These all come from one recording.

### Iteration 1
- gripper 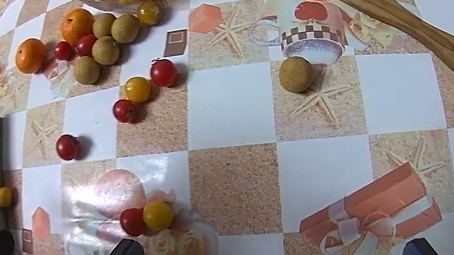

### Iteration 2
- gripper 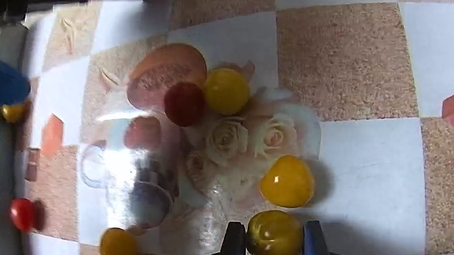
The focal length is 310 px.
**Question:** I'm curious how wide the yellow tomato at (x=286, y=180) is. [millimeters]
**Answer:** 22 millimetres

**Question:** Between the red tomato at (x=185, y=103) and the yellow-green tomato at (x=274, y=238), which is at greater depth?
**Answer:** the red tomato

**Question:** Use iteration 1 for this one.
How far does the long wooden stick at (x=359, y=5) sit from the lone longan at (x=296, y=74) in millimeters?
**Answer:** 86 millimetres

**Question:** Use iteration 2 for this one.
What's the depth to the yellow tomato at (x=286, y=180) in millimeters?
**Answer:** 121 millimetres

